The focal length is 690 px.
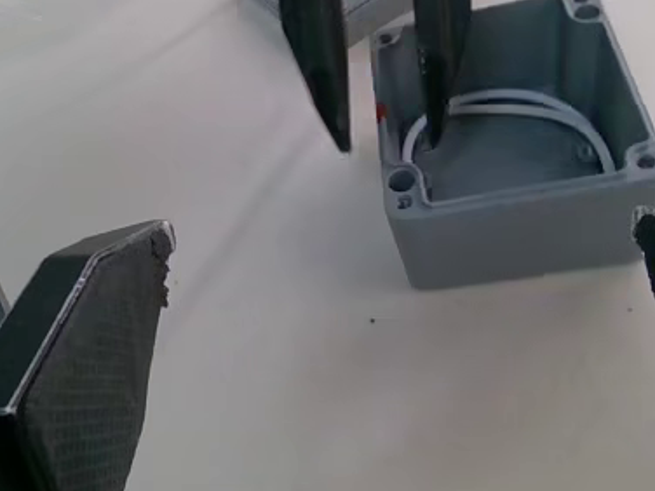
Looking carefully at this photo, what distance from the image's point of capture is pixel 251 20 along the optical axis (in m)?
0.307

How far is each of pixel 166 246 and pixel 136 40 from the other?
0.246 meters

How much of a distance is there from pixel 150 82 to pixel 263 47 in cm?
5.3

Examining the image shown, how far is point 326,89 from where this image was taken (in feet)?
0.674

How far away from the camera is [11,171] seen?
285mm

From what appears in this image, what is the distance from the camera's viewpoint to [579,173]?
0.214 m

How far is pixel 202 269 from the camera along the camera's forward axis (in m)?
0.232

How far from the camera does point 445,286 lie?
205 mm

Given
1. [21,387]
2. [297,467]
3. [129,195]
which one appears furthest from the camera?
[129,195]

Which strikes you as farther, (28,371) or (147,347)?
(147,347)

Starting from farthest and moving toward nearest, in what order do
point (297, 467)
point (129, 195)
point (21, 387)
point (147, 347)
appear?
point (129, 195), point (297, 467), point (147, 347), point (21, 387)

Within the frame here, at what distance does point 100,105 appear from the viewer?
296 mm

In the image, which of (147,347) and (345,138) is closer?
(147,347)

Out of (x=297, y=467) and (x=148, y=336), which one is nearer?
(x=148, y=336)

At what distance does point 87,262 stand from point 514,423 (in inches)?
5.32

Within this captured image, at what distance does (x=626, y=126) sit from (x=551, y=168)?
31 millimetres

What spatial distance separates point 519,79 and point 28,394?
0.679 ft

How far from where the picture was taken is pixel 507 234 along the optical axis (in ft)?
0.607

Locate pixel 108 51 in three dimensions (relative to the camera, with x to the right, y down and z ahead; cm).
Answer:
(-10.3, -9.2, 31.6)

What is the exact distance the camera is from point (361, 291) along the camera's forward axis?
212 mm

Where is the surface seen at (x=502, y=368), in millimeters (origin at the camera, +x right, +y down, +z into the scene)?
(48, 34, 189)

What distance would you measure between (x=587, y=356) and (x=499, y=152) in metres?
0.074

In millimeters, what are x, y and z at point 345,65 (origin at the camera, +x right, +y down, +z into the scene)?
(6, -56, 210)
